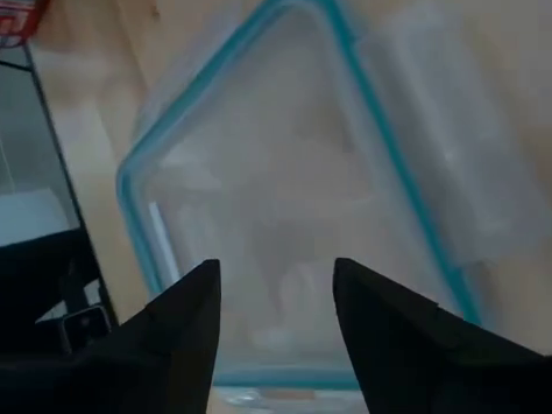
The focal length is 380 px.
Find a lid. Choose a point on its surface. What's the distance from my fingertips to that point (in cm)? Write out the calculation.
Where the fingertips would meet: pixel (278, 271), depth ≈ 10.9 cm
Lid: pixel (267, 187), depth ≈ 20.6 cm
Ahead = object depth - fingertip depth = 20.6 - 10.9 = 9.7 cm
Right of the fingertips ≈ 0.3 cm
Down from the fingertips ≈ -2.9 cm
Straight-line distance = √(ahead² + right² + down²) = √(9.7² + 0.3² + (-2.9)²) = 10.1 cm
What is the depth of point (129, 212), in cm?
32.4
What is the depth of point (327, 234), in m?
0.183
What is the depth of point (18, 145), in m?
2.935
